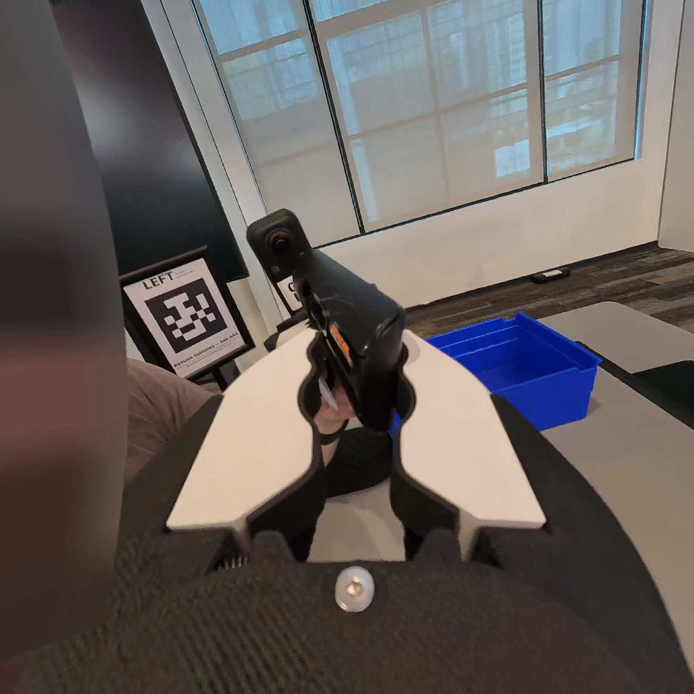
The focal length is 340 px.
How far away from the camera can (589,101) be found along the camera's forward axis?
99.96 inches

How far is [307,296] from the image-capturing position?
21.3 centimetres

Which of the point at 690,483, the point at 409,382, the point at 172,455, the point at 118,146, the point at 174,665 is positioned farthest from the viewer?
the point at 118,146

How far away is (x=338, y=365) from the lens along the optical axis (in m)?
0.134

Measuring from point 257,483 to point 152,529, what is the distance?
1.9 cm

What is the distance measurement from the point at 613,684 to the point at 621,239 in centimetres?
380.9

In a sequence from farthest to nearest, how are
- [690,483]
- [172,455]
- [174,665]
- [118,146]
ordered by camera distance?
[118,146]
[690,483]
[172,455]
[174,665]

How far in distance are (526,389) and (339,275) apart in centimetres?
38.3

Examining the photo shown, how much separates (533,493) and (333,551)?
16.68 inches

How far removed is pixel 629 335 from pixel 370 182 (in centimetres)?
250.3

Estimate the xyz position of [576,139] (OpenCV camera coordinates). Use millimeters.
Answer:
(1830, -1630, 2637)

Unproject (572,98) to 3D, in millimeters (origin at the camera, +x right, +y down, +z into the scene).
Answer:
(1717, -1873, 2533)

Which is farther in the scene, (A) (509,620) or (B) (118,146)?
(B) (118,146)

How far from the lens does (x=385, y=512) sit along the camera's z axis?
44.7 cm

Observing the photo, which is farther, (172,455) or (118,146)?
(118,146)

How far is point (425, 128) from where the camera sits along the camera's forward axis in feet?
8.550

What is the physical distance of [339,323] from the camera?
124 millimetres

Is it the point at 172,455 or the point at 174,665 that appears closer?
the point at 174,665

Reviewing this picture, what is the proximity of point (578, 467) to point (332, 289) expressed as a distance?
1.456 ft

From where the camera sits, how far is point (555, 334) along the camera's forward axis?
51.9 centimetres

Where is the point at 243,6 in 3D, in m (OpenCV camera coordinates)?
(-0.671, -2.235, 2.315)

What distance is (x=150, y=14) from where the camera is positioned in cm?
208.6

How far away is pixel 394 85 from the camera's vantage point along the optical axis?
2496mm
